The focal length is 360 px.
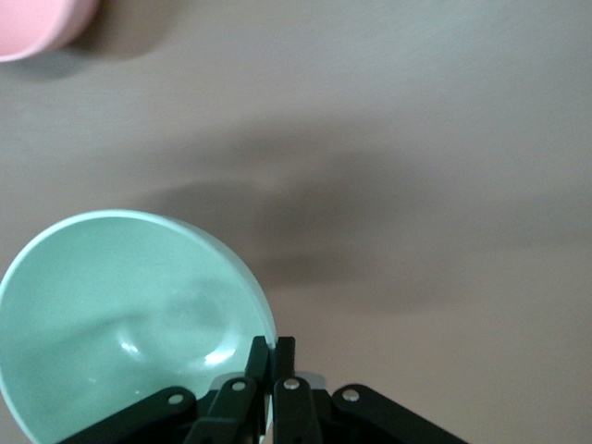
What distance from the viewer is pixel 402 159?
252 millimetres

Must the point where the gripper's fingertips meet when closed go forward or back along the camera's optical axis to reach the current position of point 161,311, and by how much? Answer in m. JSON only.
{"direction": "forward", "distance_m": 0.034}

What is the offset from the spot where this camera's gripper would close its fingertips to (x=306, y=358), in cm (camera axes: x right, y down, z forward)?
(1.8, 6.3, 16.0)

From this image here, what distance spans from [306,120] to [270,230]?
8.9cm

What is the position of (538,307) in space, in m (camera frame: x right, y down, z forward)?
(0.187, 0.065, 0.275)

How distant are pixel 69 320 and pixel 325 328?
7.75 inches

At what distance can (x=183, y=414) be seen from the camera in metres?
0.105

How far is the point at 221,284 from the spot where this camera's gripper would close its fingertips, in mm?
49

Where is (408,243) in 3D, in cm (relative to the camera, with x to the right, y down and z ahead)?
(8.4, 1.5, 27.2)

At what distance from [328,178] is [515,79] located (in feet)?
0.443

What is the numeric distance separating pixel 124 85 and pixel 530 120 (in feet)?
0.928

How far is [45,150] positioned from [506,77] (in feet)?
1.131

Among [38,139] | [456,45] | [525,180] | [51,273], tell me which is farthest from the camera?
[38,139]

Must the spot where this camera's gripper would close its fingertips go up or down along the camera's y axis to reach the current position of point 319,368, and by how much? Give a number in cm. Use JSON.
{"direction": "down", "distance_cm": 7.3}

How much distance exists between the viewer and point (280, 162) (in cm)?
26.5

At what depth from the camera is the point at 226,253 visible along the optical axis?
153 millimetres

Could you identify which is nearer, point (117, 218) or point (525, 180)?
point (117, 218)

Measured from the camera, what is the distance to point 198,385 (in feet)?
0.654

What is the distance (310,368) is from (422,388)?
10.1 centimetres

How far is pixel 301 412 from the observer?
9.8 cm

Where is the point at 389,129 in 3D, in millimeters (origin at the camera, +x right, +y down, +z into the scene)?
(63, -64, 246)

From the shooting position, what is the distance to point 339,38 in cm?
23.1

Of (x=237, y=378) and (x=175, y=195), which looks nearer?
(x=237, y=378)

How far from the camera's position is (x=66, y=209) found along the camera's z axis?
0.305 metres

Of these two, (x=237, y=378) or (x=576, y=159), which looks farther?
(x=576, y=159)

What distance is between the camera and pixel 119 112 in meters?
0.268

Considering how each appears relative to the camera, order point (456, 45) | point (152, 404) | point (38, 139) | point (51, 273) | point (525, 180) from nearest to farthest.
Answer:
point (152, 404), point (51, 273), point (456, 45), point (525, 180), point (38, 139)
